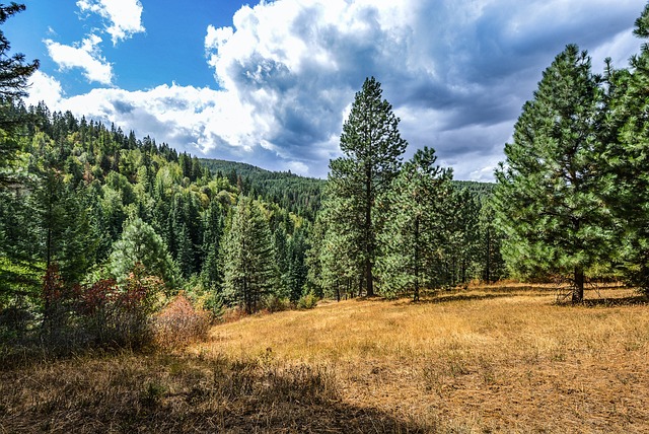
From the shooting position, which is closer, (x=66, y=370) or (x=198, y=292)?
(x=66, y=370)

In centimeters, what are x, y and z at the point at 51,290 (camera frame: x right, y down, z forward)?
(-1103, 297, 1205)

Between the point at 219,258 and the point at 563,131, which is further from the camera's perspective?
the point at 219,258

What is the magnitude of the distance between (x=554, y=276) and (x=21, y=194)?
2948 cm

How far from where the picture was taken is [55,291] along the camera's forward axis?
1132 centimetres

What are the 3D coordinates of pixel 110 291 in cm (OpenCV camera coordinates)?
(-768, 267, 1069)

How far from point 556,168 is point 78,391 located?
17.3 meters

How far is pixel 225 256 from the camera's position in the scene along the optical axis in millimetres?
48906

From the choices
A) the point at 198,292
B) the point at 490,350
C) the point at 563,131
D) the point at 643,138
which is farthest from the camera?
the point at 198,292

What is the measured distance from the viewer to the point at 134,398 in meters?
4.91

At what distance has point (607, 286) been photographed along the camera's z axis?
21031mm

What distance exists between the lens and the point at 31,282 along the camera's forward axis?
16.7m

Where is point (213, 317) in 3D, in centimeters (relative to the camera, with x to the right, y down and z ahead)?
(-878, 798, 2361)

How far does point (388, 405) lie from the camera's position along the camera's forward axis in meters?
5.00

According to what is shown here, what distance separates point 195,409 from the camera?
15.4 feet

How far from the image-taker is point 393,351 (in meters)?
8.32

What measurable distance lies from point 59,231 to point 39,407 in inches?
780

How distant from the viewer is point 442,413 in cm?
469

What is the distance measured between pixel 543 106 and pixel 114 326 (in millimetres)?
19595

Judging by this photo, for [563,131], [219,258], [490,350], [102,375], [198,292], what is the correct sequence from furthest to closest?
1. [219,258]
2. [198,292]
3. [563,131]
4. [490,350]
5. [102,375]

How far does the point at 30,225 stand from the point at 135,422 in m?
21.7

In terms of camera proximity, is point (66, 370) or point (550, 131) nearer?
point (66, 370)

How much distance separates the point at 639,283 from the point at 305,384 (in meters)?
16.5
